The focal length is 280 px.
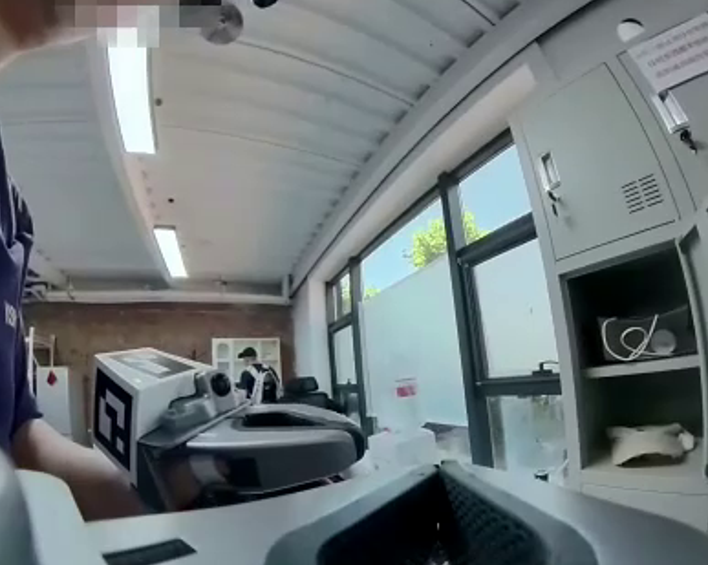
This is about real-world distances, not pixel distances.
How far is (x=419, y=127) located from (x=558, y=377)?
5.595 ft

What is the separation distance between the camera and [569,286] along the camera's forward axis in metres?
0.471

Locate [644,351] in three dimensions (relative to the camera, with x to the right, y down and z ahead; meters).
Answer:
(0.531, 0.114, 0.317)

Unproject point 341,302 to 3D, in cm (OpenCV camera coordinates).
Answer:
(-17.2, 26.1, 371.9)

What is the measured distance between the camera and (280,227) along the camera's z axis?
127.62 inches

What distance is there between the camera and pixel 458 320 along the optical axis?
1607 millimetres

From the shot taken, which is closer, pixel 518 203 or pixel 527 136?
pixel 527 136

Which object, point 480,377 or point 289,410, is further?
point 480,377

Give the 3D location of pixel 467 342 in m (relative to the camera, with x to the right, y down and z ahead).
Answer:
(0.666, 0.356, 1.520)

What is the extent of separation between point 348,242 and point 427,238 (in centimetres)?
103.9

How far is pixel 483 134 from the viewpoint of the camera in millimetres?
1557

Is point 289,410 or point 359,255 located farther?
point 359,255

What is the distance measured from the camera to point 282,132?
2009 mm

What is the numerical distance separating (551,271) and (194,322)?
179.31 inches

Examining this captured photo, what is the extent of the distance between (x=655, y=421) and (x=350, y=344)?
3023 millimetres

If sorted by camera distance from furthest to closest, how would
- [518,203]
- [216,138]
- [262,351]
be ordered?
[262,351] > [216,138] > [518,203]

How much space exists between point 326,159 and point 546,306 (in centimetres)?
198.8

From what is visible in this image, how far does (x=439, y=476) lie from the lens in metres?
0.085

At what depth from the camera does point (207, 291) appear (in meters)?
4.106

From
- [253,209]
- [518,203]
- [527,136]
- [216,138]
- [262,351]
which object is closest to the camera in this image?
[527,136]

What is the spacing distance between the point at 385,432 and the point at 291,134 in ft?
6.885

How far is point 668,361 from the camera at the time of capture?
0.267 metres

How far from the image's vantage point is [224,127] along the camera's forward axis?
6.273 ft
